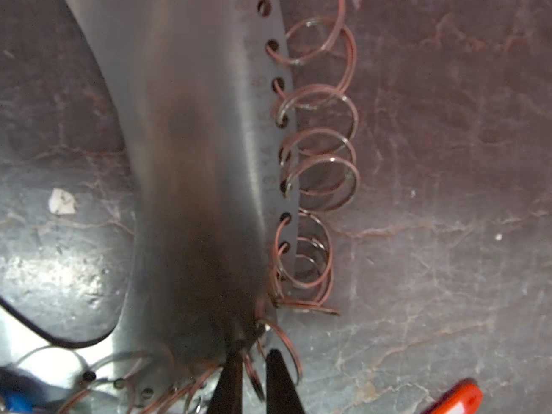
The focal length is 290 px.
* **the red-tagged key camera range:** 14.0 cm.
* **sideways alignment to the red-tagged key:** 10.3 cm to the right.
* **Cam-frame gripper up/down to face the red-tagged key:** Down.
